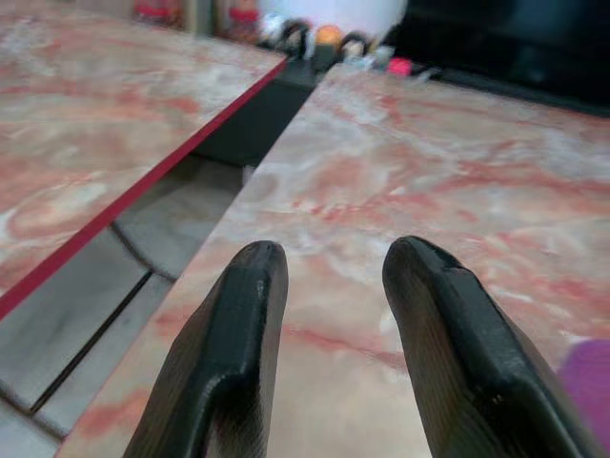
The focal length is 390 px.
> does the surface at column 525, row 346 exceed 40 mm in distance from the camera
Yes
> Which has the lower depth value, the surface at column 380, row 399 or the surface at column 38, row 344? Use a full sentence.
Of the surface at column 380, row 399 and the surface at column 38, row 344, the lower depth value goes to the surface at column 380, row 399.
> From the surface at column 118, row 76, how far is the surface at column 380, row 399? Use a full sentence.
Measured point to point, the surface at column 118, row 76 and the surface at column 380, row 399 are 586 mm apart.
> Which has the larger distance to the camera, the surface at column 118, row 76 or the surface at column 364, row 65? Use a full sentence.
Of the surface at column 118, row 76 and the surface at column 364, row 65, the one with the larger depth is the surface at column 364, row 65.
